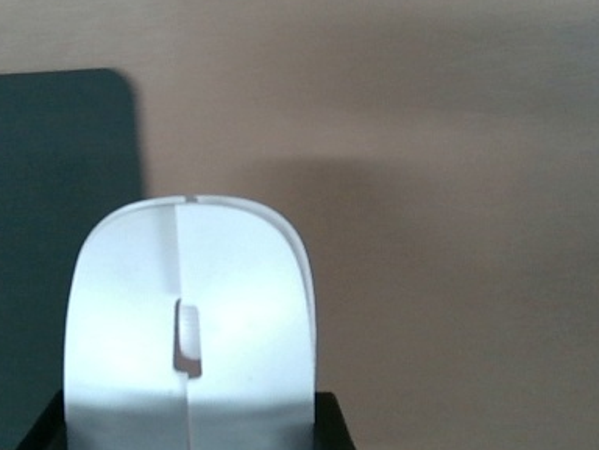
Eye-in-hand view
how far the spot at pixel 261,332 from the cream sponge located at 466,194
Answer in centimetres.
no cream sponge in view
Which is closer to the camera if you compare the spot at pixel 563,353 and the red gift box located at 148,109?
not found
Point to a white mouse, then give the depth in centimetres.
191,377, 13.5 centimeters
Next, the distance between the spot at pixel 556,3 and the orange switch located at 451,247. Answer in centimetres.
not in view
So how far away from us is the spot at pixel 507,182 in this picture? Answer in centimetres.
22.3
